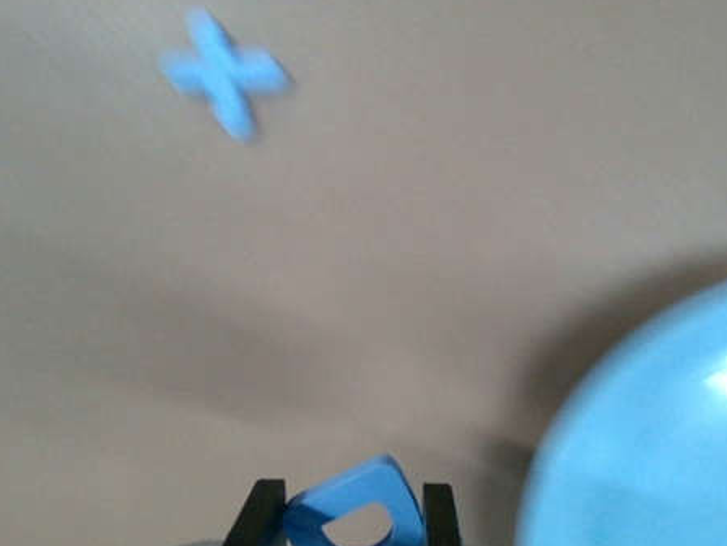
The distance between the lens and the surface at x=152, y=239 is 23 cm.
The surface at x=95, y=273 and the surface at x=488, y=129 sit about 15 cm from each other.
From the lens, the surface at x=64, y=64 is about 23 cm away.
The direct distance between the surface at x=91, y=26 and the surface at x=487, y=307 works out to 17 cm.
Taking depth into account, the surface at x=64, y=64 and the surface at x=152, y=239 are 7 cm apart.
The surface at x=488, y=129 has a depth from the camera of 22 cm.
